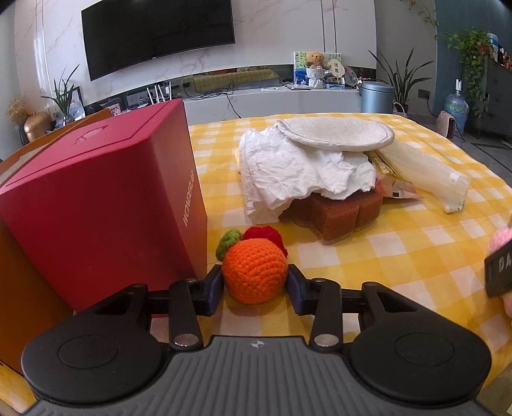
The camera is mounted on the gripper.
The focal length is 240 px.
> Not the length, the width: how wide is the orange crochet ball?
3.5 centimeters
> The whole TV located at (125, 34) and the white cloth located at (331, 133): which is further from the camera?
the whole TV
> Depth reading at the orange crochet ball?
11.9 centimeters
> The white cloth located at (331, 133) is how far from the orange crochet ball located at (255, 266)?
15.6 centimeters
